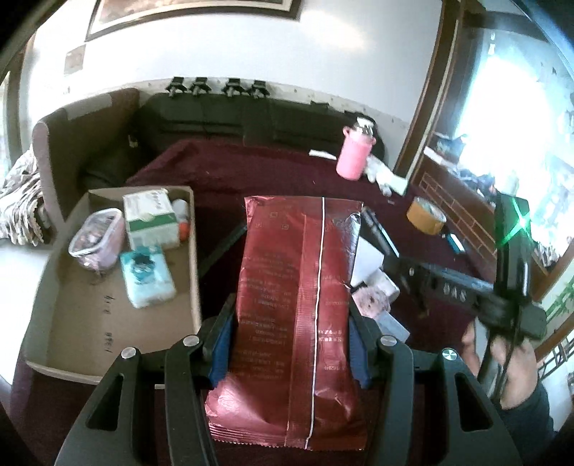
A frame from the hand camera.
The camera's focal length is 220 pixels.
Are the camera and the surface at (175, 208) separated by more than 50 cm?
A) No B) Yes
A)
Next, the distance between the surface at (152, 204) and the surface at (454, 218).
A) 73.1 cm B) 140.6 cm C) 270.5 cm
B)
I want to know how far the surface at (451, 122) is from the surface at (175, 208).
A) 1627.7 cm B) 785.8 cm C) 183.2 cm D) 379.4 cm
C)
I'd like the distance from the camera to the surface at (182, 133).
A) 63.4 cm B) 190.7 cm C) 91.5 cm D) 132.1 cm
D)
how far away is the surface at (113, 145) from the camera in this shot
A) 181.7 cm B) 65.0 cm C) 108.7 cm D) 303.9 cm
C)
Let me know the depth of the surface at (469, 222).
A) 181.5 cm B) 89.6 cm
B)
Relative to the surface at (152, 204), how far back does the surface at (451, 122) sit?
A) 40.0 cm B) 83.8 cm
B)
Determine the distance from the surface at (113, 145) to the surface at (182, 133).
A) 54.1 cm B) 15.5 cm C) 101.4 cm D) 28.9 cm
A)
